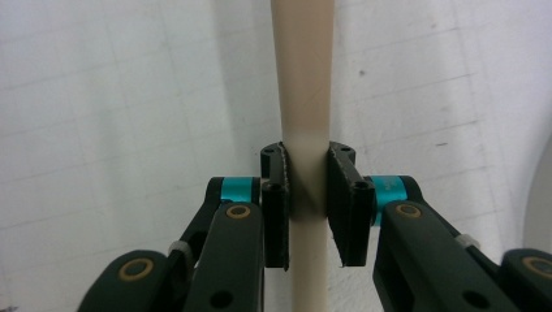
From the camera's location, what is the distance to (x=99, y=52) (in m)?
0.116

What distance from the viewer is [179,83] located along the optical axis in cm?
11.5

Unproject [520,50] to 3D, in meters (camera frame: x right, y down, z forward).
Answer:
(0.096, -0.042, 0.111)

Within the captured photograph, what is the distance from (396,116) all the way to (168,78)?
0.094m

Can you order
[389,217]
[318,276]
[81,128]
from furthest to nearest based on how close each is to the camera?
[81,128] → [318,276] → [389,217]

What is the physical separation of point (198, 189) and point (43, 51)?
0.086m

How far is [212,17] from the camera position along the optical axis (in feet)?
0.374

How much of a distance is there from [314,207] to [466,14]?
0.323 ft

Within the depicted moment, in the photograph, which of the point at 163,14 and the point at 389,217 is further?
the point at 163,14

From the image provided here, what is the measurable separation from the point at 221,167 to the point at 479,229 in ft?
0.353

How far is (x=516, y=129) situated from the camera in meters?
0.112

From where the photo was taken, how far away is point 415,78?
0.112m

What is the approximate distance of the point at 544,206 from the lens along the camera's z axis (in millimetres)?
111

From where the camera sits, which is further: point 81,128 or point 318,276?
point 81,128

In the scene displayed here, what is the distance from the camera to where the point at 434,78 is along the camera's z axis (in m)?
0.112

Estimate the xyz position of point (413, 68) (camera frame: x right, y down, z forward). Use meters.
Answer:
(0.055, -0.035, 0.112)

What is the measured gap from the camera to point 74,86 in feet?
0.383

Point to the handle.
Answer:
(302, 78)
